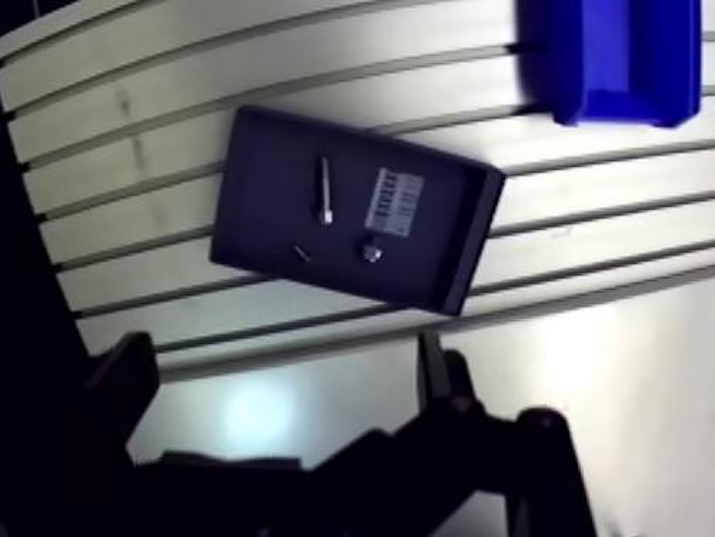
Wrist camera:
Q1. Point (330, 266) is less than 20 cm from camera, true?
A1. nope

Q2. Range to point (173, 182)? Use cm.
A2. 44.1 cm.

Q3. Not the pixel distance, the real one: how far is point (697, 396) from point (330, 266)? Use cm.
A3. Roughly 42.0 cm.

Q4. Which would the camera see as farther away: point (27, 36) or point (647, 236)?
A4. It would be point (647, 236).

Q5. Range to point (57, 249)? Use cm.
A5. I'd estimate 45.3 cm.

Q6. Let me know whether point (582, 440) is farther from the camera than 40 cm.
A6. yep

